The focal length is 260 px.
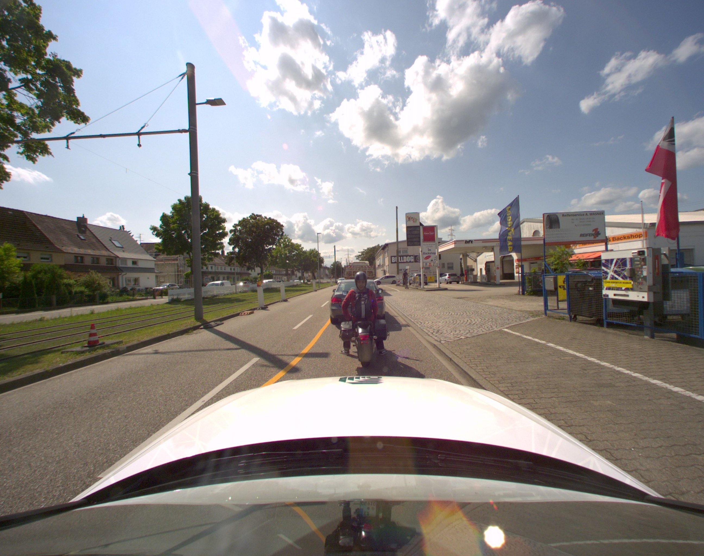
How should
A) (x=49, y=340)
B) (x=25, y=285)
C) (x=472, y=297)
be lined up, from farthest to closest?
(x=25, y=285) > (x=472, y=297) > (x=49, y=340)

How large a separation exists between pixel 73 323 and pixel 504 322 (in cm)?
1734

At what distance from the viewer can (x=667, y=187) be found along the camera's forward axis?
27.5 feet

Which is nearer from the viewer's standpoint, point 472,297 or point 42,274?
point 472,297

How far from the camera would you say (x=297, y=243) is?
62.8 meters

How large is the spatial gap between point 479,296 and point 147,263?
48.0 meters

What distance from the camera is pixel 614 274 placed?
5668 millimetres

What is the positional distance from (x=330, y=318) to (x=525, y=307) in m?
7.54

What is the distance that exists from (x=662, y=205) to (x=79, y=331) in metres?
20.2

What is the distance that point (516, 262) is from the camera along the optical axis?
123 feet

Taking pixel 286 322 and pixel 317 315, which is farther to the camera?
pixel 317 315

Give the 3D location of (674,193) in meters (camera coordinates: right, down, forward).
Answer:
(10.06, -2.61, 8.35)

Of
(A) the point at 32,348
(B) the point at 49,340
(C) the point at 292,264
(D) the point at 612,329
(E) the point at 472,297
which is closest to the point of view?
(D) the point at 612,329

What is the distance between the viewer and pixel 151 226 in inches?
918

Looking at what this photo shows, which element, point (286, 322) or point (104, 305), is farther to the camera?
point (104, 305)

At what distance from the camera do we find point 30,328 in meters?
10.4

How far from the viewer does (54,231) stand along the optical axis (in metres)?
31.6

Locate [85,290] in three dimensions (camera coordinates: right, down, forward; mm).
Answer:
(-24005, 1268, 23253)

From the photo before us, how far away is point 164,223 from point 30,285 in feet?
30.8

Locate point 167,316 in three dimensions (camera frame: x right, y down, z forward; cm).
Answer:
(-928, 193, 1290)

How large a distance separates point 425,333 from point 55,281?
28.7m

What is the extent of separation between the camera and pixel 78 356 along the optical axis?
18.0 feet

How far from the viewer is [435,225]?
25494mm
